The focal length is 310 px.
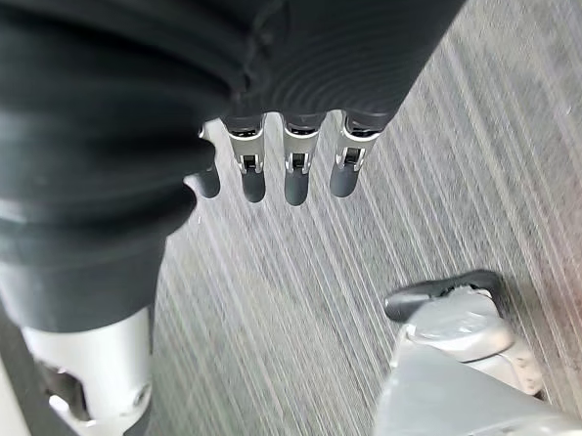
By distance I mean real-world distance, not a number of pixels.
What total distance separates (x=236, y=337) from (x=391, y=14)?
762mm

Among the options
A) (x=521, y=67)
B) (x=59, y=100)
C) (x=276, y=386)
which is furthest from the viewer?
(x=276, y=386)

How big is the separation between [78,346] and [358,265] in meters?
0.59

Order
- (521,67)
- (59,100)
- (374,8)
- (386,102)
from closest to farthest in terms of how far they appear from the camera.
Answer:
1. (59,100)
2. (374,8)
3. (386,102)
4. (521,67)

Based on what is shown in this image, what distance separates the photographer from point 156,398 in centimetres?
85.5

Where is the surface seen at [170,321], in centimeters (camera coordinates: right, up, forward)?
(-31.5, -27.1, 78.4)

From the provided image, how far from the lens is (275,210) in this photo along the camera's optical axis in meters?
0.65

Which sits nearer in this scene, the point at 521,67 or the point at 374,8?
the point at 374,8

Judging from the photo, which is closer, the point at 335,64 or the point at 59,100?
the point at 59,100

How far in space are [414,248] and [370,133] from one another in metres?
0.50

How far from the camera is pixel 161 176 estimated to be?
5.9 centimetres

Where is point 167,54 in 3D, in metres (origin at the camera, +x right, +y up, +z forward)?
(-0.020, 0.027, 0.050)

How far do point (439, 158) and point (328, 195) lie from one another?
19.8cm

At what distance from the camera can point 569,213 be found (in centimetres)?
52.6

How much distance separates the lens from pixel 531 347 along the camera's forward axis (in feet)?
1.87

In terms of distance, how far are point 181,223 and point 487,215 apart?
1.983 ft

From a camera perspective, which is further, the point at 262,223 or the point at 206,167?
the point at 262,223

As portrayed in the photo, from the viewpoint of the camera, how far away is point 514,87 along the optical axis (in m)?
0.52

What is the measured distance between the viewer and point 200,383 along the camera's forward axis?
79.2 cm

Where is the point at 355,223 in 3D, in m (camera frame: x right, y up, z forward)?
(0.125, -0.011, 0.611)

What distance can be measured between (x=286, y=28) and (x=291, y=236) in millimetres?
594

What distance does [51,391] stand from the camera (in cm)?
6.5

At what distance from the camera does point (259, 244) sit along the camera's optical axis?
0.67 metres
